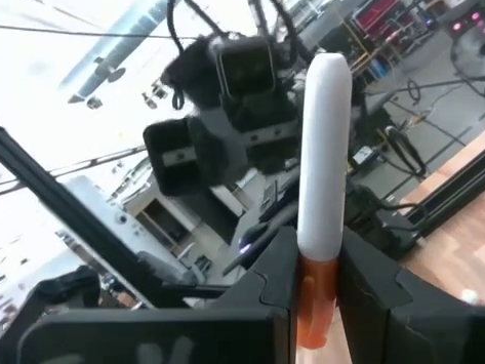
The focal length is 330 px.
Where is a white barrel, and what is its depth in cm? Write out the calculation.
Location: (324, 149)
Edges: (317, 261), (330, 53)
Size in pixels = √((330 − 317)² + (261 − 53)²) = 208 px
True size ≈ 5.2 cm
Depth = focal length × true size / size in pixels = 330 × 5.2 / 208 = 8.2 cm
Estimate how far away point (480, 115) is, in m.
2.781
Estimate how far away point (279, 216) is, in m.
1.092
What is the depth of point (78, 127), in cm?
364.7
